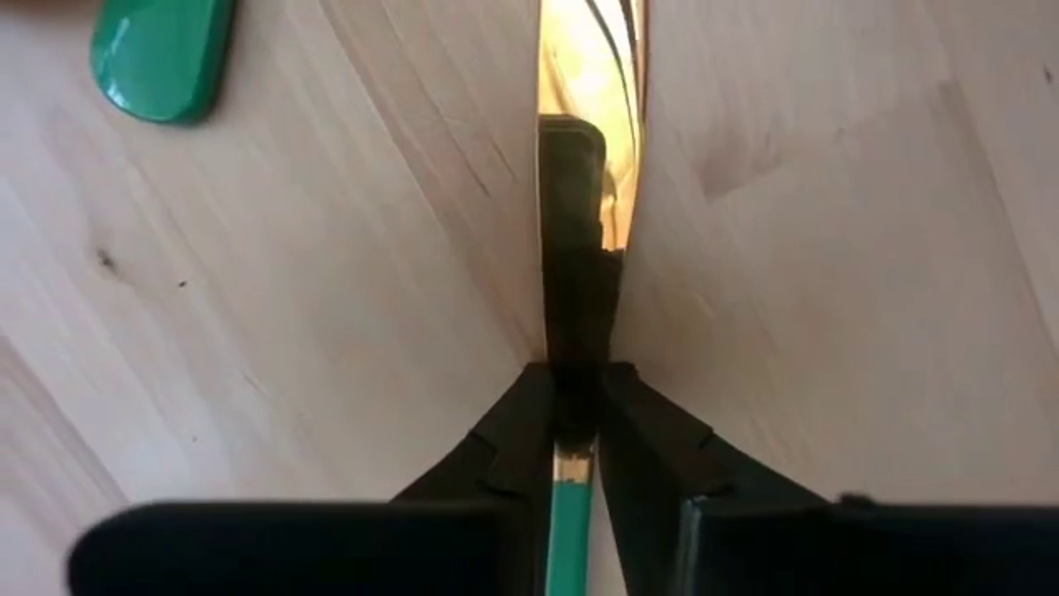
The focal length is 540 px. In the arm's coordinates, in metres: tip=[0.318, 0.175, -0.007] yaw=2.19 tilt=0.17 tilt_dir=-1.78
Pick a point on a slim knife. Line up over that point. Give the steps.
Slim knife: at (593, 100)
Going straight down, the gripper lands at: (579, 385)
Gap right in the picture ≈ 0.001 m
Gap up in the picture ≈ 0.055 m
Picture right, in the arm's axes = (cos(yaw), sin(yaw)) = (cos(2.19), sin(2.19)) = (-0.580, 0.814)
Picture up, in the arm's axes = (-sin(yaw), cos(yaw)) = (-0.814, -0.580)
Move = gap right · picture right + gap up · picture up = 0.001 · (-0.580, 0.814) + 0.055 · (-0.814, -0.580) = (-0.045, -0.031) m
Target = tip + move = (0.318, 0.175) + (-0.045, -0.031) = (0.273, 0.144) m
Length of the move = √((-0.045)² + (-0.031)²) = 0.055 m
Already lined up (within 0.02 m)? 0.055 ≥ 0.02, so no
